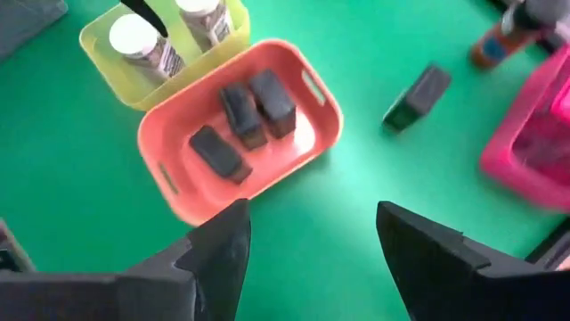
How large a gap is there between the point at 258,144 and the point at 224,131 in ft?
0.182

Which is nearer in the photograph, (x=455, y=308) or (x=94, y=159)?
(x=455, y=308)

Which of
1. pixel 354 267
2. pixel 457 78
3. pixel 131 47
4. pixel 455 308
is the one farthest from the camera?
pixel 457 78

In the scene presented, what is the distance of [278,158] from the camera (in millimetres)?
388

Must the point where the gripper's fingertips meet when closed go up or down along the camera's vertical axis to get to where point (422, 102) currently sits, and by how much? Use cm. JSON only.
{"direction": "up", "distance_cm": 8.3}

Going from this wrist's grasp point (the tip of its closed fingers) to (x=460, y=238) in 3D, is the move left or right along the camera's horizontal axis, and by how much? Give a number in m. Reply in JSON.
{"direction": "right", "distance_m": 0.034}

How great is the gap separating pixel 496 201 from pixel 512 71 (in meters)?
0.187

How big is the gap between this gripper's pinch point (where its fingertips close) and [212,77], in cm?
26.8

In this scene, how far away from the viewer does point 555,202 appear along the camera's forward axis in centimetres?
34.3

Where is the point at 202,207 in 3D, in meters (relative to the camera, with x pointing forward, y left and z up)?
(0.350, 0.103, -0.055)

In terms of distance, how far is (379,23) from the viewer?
1.387 feet

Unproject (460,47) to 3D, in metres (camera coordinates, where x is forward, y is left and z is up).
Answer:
(0.412, -0.249, 0.165)

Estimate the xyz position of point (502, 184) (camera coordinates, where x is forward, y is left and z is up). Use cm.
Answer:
(37.8, -28.5, -2.9)

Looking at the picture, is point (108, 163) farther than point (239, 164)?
Yes

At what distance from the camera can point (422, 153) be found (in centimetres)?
38.9

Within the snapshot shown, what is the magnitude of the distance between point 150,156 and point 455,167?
15.12 inches

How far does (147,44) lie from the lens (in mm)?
305

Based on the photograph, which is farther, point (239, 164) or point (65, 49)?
point (65, 49)

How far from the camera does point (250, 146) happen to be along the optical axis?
14.29 inches

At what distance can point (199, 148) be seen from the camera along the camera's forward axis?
1.007 feet

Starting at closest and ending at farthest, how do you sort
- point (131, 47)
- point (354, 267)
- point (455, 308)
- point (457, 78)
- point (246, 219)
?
point (455, 308) → point (246, 219) → point (131, 47) → point (354, 267) → point (457, 78)

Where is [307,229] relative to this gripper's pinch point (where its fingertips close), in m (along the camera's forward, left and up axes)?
(0.268, -0.016, -0.070)

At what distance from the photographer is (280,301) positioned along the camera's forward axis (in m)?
0.363

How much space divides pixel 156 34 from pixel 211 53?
64mm

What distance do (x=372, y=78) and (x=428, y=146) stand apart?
12.3cm

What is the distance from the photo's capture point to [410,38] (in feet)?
1.368

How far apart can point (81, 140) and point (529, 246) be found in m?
0.619
